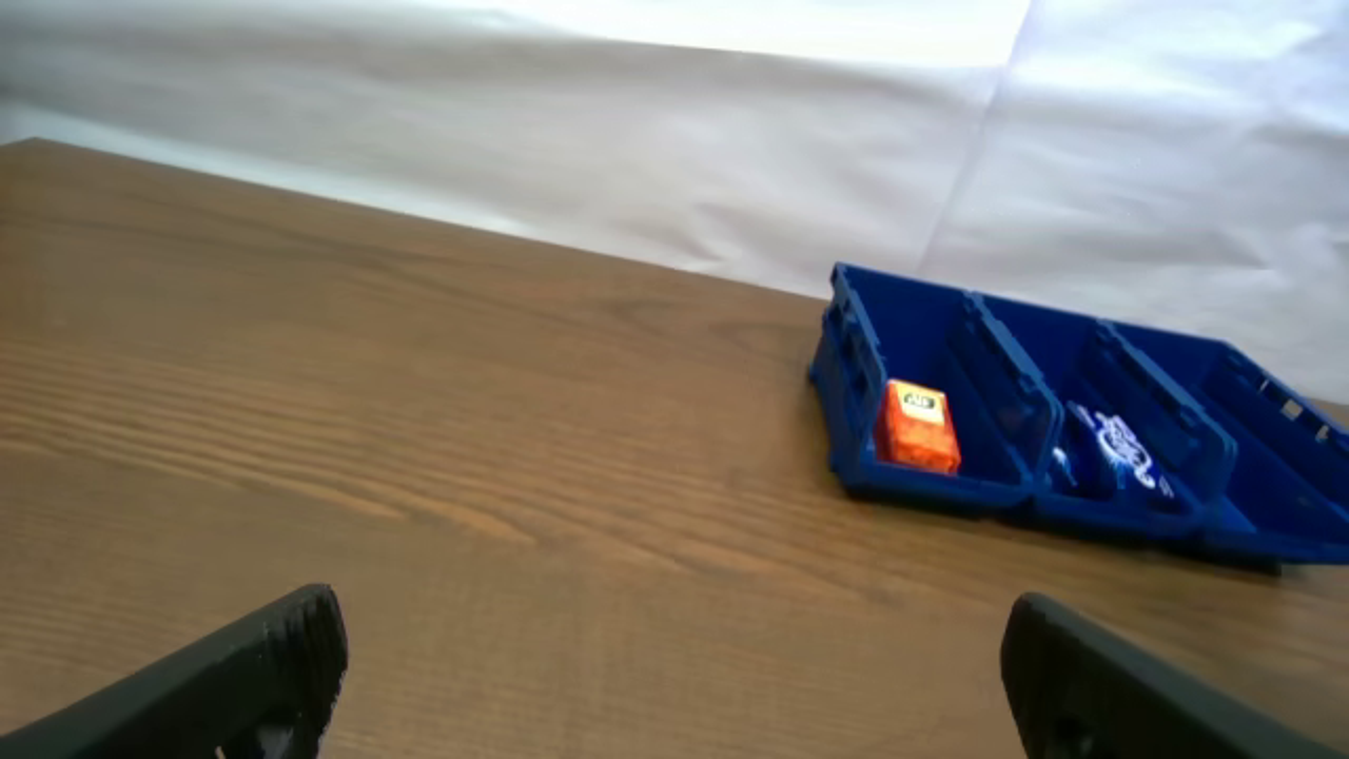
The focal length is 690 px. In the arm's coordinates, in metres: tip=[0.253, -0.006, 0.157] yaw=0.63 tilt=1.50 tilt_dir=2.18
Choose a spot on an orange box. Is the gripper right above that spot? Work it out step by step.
Orange box: at (915, 429)
Where the gripper would land: below the image
Offset right in the image ≈ 0.152 m
Offset up in the image ≈ 0.256 m
Image right, in the arm's axes = (cos(yaw), sin(yaw)) = (cos(0.63), sin(0.63)) = (0.808, 0.589)
Image up, in the arm's axes = (-sin(yaw), cos(yaw)) = (-0.589, 0.808)
Move = offset right × image right + offset up × image up = 0.152 × (0.808, 0.589) + 0.256 × (-0.589, 0.808) = (-0.028, 0.296) m
New position = tip + move = (0.253, -0.006) + (-0.028, 0.296) = (0.225, 0.290) m
Distance to move = √((-0.028)² + 0.296²) = 0.297 m
Lined up (within 0.02 m)? 0.297 ≥ 0.02, so no
